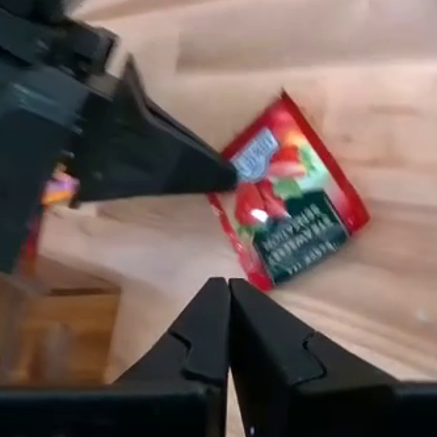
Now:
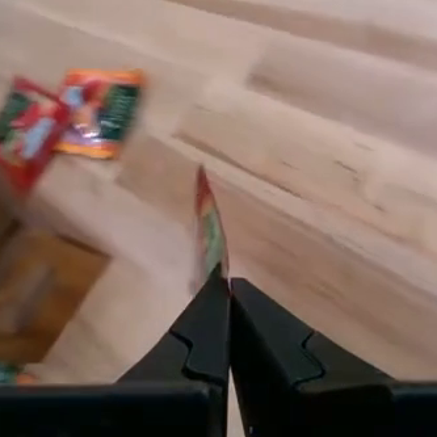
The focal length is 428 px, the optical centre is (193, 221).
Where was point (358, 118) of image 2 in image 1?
[292, 55]
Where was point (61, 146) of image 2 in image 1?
[46, 199]
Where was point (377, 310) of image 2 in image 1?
[380, 245]
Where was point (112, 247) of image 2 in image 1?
[118, 277]
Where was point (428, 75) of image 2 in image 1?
out of view
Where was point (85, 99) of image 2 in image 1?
hidden
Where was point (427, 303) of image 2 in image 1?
[429, 219]
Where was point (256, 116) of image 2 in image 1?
[197, 97]
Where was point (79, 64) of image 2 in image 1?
hidden
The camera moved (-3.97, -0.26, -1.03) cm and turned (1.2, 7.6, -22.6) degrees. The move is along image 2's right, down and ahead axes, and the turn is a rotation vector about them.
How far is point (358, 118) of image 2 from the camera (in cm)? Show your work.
Match in image 1: (292, 55)
Lens distortion: small
Without the rotation = (292, 55) rotated by (-1.2, -7.6, 22.6) degrees = (286, 108)
Shift in x = 286 − 358 = -72 px
Pixels from centre = 286 − 193 = 93 px
Depth = (focal length × move right − pixels from centre × move ahead) / shift = (428 × (-3.97) − 93 × (-1.03)) / (-72) = (-1699.16 − (-95.79)) / (-72) = -1603.37 / (-72) = 22.3 cm
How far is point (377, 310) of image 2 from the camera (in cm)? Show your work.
Match in image 1: (380, 245)
Lens distortion: small
Without the rotation = (380, 245) rotated by (-1.2, -7.6, 22.6) degrees = (294, 309)
Shift in x = 294 − 377 = -83 px
Pixels from centre = 294 − 193 = 101 px
Depth = (focal length × move right − pixels from centre × move ahead) / shift = (428 × (-3.97) − 101 × (-1.03)) / (-83) = (-1699.16 − (-104.03)) / (-83) = -1595.13 / (-83) = 19.2 cm
